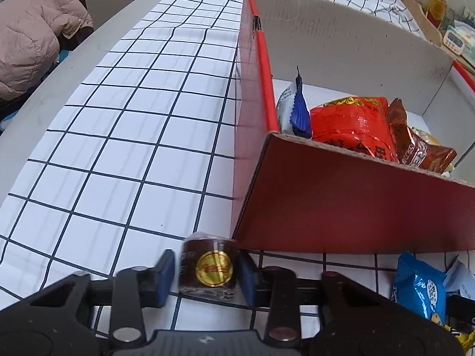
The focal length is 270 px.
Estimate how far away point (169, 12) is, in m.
0.382
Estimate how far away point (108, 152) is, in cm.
21.3
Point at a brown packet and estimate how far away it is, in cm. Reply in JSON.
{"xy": [418, 148], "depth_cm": 16.1}
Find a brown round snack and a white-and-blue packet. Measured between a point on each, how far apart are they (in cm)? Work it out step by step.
Brown round snack: at (209, 266), depth ≈ 13.4 cm
White-and-blue packet: at (294, 112), depth ≈ 13.8 cm
Offset in the image plane ≈ 9.5 cm
Depth offset = 13.8 − 13.4 = 0.4 cm
Straight-line distance = √(offset in the image plane² + depth offset²) = √(9.5² + 0.4²) = 9.5 cm
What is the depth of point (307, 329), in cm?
14.2
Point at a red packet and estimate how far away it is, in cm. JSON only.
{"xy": [351, 126], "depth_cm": 14.7}
